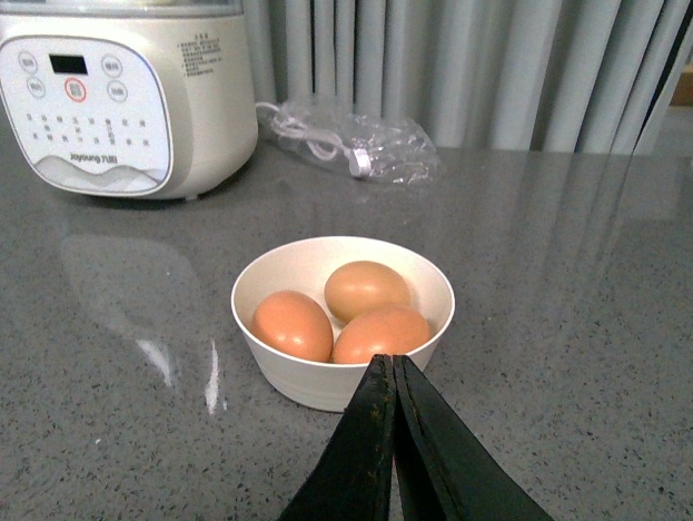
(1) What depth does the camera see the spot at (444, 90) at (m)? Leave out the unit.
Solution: 0.625
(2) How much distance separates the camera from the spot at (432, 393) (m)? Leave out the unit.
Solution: 0.084
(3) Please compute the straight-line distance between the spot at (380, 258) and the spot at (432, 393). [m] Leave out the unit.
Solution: 0.199
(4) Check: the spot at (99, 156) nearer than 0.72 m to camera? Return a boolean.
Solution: true
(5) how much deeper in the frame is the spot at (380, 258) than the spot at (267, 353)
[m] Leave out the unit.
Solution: 0.081
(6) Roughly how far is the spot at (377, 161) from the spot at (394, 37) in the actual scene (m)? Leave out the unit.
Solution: 0.191
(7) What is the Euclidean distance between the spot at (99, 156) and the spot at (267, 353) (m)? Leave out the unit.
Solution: 0.294
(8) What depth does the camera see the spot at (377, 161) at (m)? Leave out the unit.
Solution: 0.505
